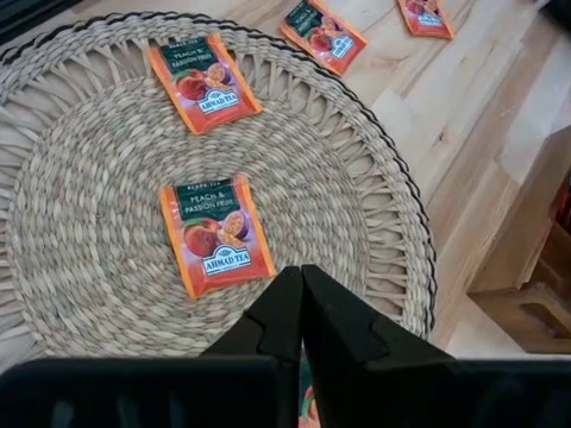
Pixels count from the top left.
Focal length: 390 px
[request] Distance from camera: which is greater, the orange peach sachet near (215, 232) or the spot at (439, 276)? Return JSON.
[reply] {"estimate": "spot at (439, 276)"}
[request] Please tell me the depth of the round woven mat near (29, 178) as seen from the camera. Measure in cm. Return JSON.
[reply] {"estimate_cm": 23.5}
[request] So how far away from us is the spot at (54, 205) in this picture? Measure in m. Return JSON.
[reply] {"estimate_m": 0.235}
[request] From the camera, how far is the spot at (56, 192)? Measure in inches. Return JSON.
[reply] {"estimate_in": 9.4}
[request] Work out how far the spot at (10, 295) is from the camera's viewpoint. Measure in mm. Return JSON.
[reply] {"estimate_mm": 211}
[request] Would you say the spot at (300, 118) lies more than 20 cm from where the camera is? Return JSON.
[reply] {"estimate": true}
